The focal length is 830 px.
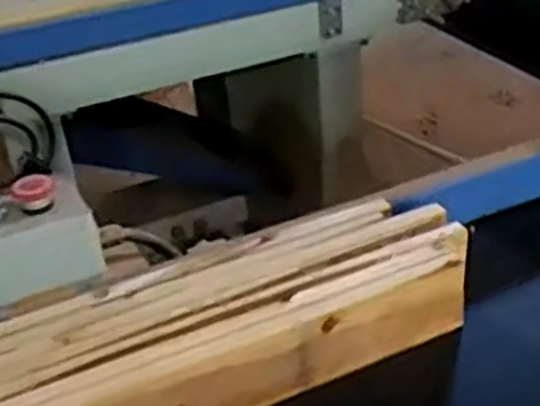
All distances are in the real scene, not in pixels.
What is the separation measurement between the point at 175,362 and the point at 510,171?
0.448 m

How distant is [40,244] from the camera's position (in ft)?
2.452

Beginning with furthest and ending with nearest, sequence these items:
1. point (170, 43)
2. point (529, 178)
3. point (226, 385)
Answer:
point (170, 43), point (529, 178), point (226, 385)

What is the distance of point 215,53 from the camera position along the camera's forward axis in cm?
159.3

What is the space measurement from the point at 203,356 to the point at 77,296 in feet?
0.483

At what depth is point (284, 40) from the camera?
1629 mm

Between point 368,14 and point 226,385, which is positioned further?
point 368,14

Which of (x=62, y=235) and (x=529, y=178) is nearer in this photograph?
(x=62, y=235)

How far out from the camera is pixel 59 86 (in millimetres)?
1454

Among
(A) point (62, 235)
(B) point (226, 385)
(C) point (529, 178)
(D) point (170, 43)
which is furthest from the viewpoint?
(D) point (170, 43)

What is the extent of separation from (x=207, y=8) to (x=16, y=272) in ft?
2.961

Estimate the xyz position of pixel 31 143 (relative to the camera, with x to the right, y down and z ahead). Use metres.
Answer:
(-0.414, -0.102, 1.481)

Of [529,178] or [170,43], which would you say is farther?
[170,43]

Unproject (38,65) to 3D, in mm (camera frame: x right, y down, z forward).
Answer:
(-387, -228, 1434)

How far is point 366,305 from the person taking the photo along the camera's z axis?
0.716 m

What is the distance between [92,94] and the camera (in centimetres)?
149.5

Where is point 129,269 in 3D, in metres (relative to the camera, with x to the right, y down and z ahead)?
(-0.135, 0.064, 0.803)

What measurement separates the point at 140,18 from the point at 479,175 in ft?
2.634

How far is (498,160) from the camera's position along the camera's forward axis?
0.915m

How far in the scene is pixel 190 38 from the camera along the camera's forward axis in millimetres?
1547

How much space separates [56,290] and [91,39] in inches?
31.46

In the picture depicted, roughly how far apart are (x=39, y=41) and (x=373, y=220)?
2.702 ft

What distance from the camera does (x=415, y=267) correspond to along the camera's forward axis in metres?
0.743
